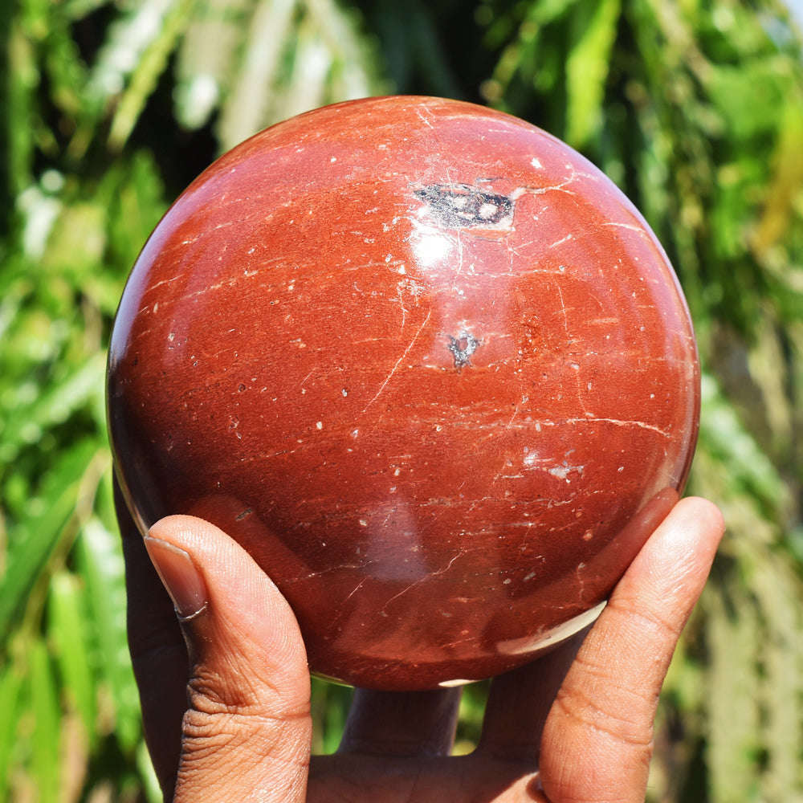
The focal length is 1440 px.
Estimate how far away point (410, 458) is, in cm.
25.0
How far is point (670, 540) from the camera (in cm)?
27.7
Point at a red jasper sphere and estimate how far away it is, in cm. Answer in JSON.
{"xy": [409, 382], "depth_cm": 24.9}
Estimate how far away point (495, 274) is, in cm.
25.4
